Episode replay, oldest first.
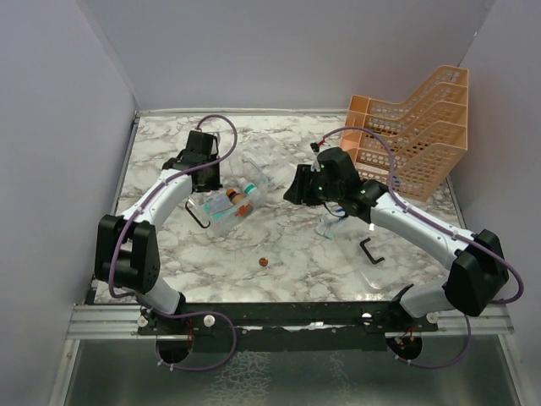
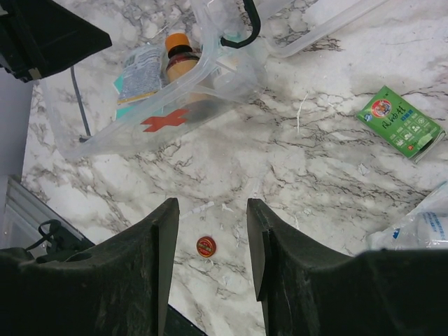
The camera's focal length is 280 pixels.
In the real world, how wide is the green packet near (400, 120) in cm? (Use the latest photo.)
3.3cm

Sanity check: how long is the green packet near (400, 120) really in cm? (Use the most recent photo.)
6.0cm

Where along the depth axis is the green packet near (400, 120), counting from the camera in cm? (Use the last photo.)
22.3cm

